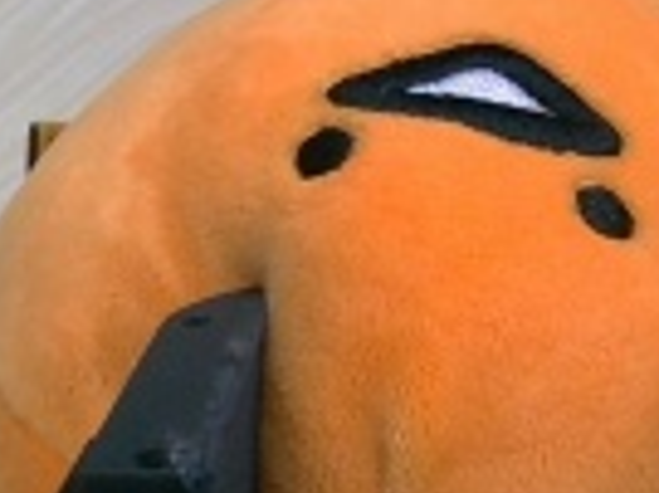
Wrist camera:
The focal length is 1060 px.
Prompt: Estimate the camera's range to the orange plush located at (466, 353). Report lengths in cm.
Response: 8.3 centimetres.

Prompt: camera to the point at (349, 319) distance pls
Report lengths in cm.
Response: 8.6 centimetres.

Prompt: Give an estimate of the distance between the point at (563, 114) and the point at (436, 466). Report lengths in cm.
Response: 3.6 centimetres.

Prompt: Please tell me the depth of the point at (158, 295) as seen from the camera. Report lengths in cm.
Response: 9.8 centimetres.

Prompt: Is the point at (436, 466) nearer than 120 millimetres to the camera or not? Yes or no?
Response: Yes.

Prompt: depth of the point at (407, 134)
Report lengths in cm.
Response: 9.7 centimetres.

